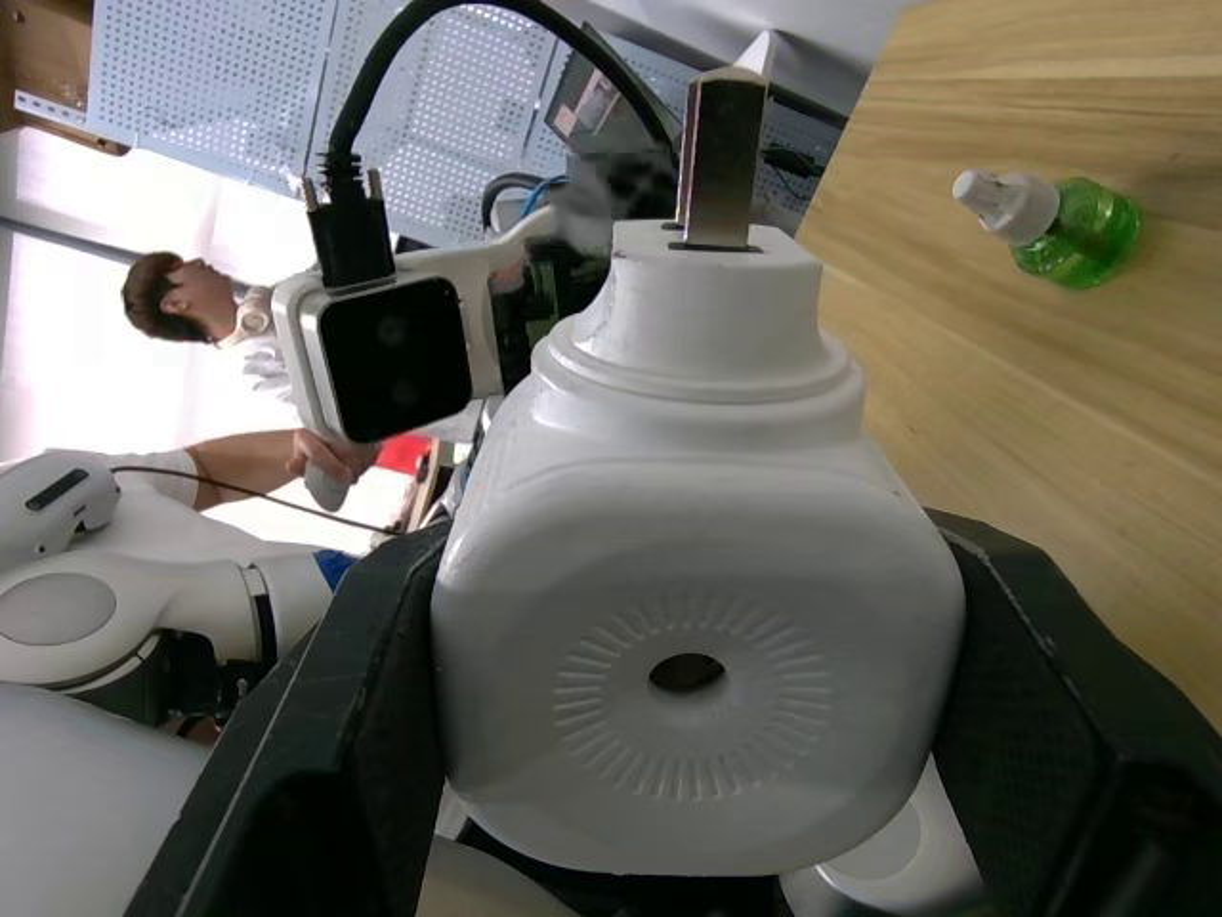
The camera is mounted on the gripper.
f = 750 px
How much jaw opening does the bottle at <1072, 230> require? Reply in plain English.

Edge to edge, the bottle at <1072, 230> spans 0.042 metres.

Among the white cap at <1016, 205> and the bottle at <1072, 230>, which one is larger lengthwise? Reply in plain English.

Between the white cap at <1016, 205> and the bottle at <1072, 230>, the physically larger object is the bottle.

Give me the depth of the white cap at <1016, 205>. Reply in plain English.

The camera is separated from the white cap at <1016, 205> by 0.335 metres.

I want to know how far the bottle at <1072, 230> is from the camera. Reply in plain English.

The bottle at <1072, 230> appears at a camera distance of 0.339 metres.

